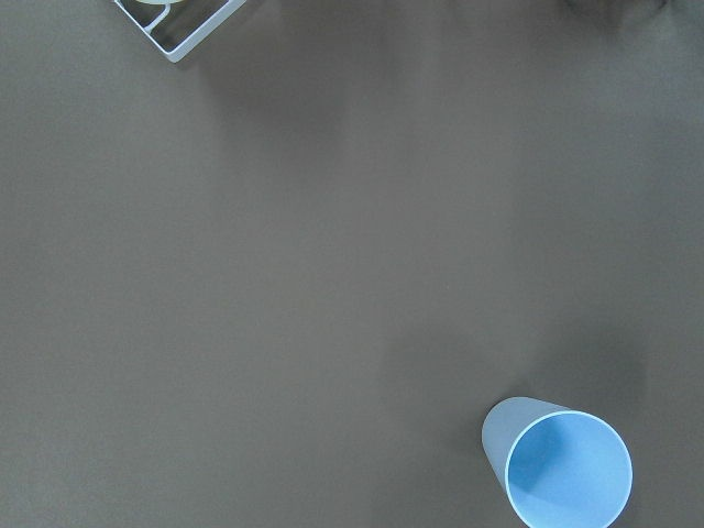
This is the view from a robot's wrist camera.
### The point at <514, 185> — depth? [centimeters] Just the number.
38.9

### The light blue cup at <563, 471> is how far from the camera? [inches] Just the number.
14.0

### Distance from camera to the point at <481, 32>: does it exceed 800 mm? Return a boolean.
False

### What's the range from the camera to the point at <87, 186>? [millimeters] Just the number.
372

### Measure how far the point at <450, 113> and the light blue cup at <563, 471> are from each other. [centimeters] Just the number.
27.1

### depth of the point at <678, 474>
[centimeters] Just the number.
38.8

